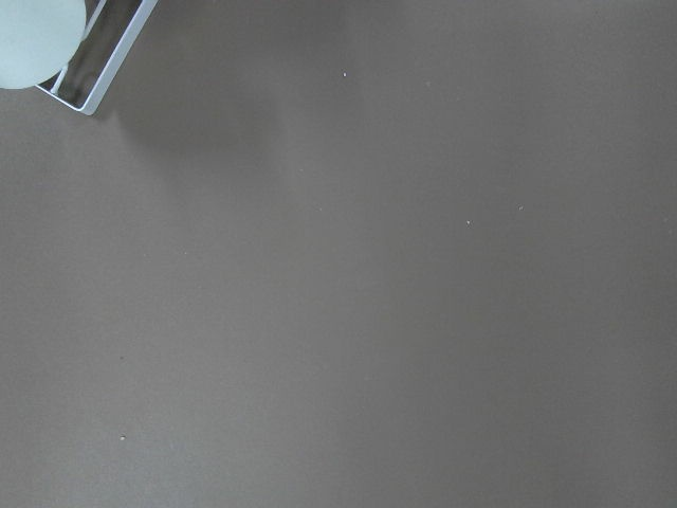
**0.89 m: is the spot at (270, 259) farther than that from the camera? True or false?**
false

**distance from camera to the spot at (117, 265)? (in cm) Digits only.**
36.6

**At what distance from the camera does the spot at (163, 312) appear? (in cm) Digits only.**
36.8

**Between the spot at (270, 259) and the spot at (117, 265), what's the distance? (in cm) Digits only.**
11.4

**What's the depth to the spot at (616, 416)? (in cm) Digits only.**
36.7

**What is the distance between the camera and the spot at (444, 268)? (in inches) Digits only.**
14.2

